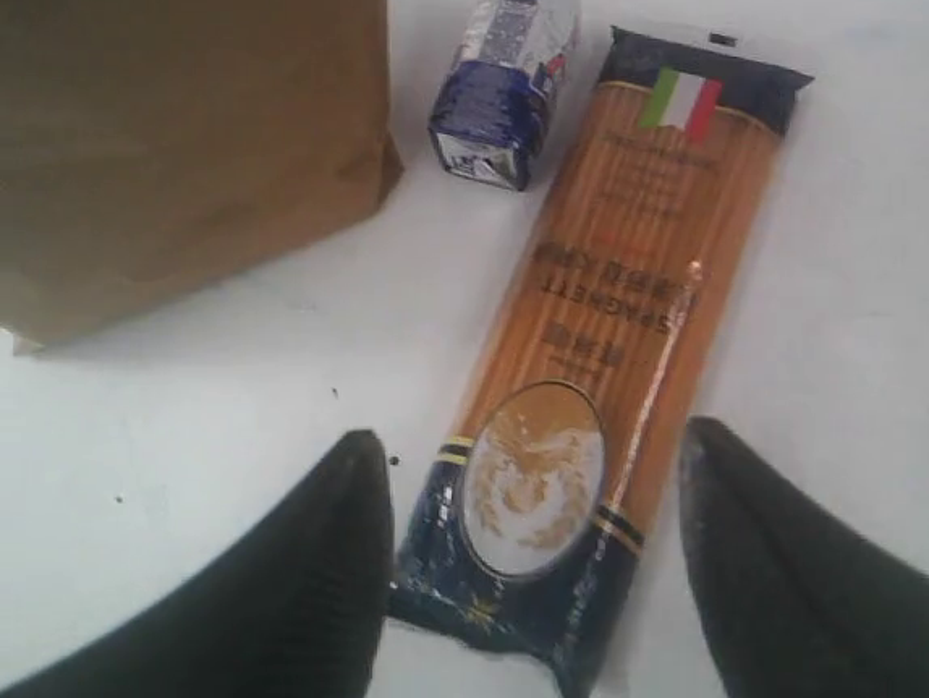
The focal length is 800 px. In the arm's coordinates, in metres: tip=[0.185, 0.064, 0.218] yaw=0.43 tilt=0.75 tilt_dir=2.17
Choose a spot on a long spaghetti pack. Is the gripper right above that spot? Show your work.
Long spaghetti pack: at (538, 504)
Where the gripper would land: (583, 556)
Error right in the image ≈ -0.017 m
Error up in the image ≈ 0.019 m
Image right, in the arm's axes = (cos(yaw), sin(yaw)) = (cos(0.43), sin(0.43)) = (0.909, 0.417)
Image up, in the arm's axes = (-sin(yaw), cos(yaw)) = (-0.417, 0.909)
Move = error right × image right + error up × image up = -0.017 × (0.909, 0.417) + 0.019 × (-0.417, 0.909) = (-0.023, 0.010) m
Target = tip + move = (0.185, 0.064) + (-0.023, 0.010) = (0.162, 0.074) m
Distance to move = √((-0.023)² + 0.010²) = 0.025 m
Lined up (within 0.02 m)? 0.025 ≥ 0.02, so no
